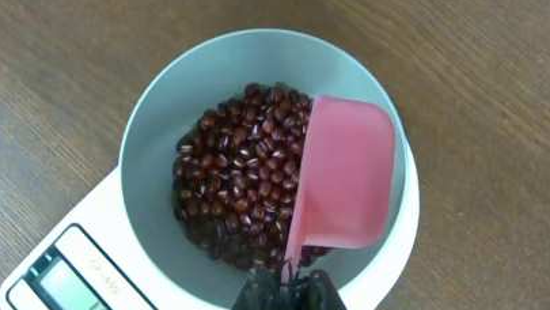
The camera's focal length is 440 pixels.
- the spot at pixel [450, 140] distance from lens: 26.9 centimetres
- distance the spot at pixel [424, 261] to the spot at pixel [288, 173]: 10.3 centimetres
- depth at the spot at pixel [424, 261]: 25.5 centimetres
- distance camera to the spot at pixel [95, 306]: 24.0 centimetres
